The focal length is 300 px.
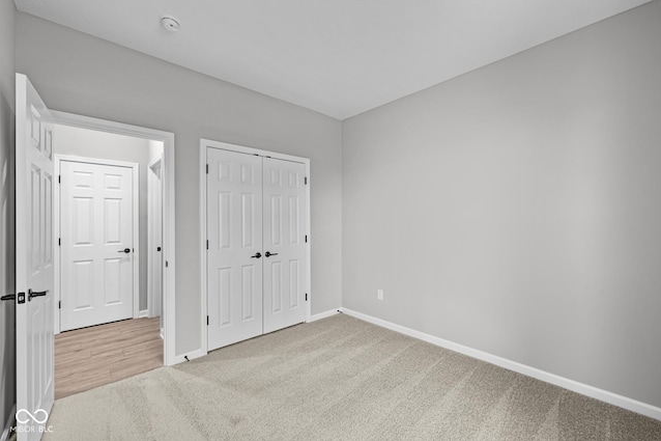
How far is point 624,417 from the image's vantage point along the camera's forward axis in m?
1.99

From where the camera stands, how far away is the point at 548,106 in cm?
243

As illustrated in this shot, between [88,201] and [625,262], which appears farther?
[88,201]

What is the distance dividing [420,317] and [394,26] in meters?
2.84

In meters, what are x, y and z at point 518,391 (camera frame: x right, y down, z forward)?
(1.46, 1.32, 2.28)

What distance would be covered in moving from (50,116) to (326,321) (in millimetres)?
3335

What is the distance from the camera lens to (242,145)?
3.23m

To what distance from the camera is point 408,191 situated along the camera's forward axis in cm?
344

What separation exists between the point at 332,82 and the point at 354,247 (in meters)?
2.09

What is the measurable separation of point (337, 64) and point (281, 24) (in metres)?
0.71

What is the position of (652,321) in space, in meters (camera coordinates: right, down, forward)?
(2.18, 0.68, 2.00)

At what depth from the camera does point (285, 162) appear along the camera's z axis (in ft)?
11.9

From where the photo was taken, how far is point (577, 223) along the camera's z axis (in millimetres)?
2290

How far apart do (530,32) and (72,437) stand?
424 centimetres

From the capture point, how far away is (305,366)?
2670 millimetres

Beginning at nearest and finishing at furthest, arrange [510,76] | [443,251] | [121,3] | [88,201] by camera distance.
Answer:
[121,3], [510,76], [443,251], [88,201]

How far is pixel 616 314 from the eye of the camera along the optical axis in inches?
83.8

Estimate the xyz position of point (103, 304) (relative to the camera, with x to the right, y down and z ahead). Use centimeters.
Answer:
(-293, 108, 380)

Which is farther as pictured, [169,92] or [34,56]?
[169,92]

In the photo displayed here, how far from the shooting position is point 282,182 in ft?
11.8

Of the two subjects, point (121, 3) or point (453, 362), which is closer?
point (121, 3)

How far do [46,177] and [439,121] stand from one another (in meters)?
3.40

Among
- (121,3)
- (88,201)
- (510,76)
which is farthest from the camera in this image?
(88,201)
